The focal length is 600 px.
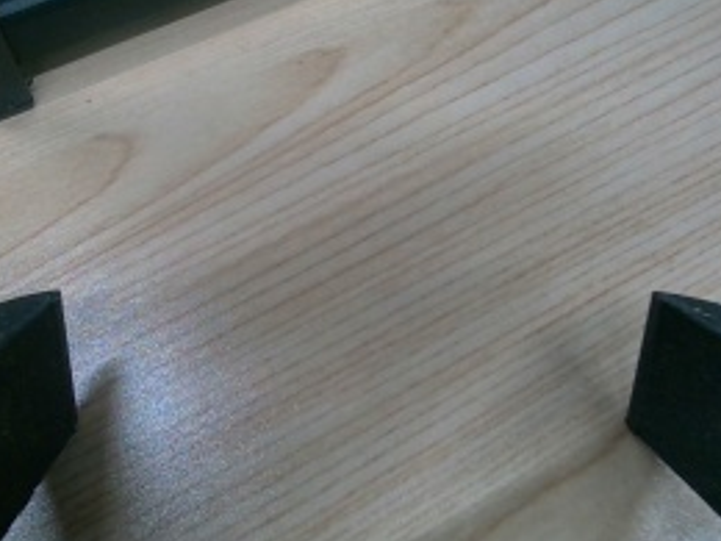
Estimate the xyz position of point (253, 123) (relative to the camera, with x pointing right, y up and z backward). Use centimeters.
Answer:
(-2.1, 2.8, -11.4)

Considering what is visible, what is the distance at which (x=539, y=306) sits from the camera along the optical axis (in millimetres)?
104

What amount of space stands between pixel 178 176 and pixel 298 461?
0.055 m

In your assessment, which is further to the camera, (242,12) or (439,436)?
(242,12)

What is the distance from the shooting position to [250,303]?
97mm

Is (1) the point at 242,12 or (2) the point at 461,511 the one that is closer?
(2) the point at 461,511

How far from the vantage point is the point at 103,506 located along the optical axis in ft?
0.264

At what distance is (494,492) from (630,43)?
0.101 m

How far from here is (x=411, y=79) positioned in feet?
0.408

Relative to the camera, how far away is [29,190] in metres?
0.101

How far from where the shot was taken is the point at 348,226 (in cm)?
10.6

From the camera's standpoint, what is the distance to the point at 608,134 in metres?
0.124

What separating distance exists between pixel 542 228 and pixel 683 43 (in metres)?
0.062

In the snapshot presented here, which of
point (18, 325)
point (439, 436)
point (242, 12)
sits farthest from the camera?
point (242, 12)

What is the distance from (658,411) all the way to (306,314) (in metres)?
0.052

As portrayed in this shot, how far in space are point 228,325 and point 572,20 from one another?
0.102 m

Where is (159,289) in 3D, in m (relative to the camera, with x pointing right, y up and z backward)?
(-0.033, -0.003, -0.096)

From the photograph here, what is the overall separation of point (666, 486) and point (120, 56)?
0.123 metres

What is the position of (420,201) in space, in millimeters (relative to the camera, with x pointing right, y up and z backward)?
(10, 12, -111)

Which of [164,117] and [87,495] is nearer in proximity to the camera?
[87,495]

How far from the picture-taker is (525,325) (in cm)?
10.2

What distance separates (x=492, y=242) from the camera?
109 millimetres

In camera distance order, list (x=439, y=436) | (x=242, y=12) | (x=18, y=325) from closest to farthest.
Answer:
(x=18, y=325) → (x=439, y=436) → (x=242, y=12)
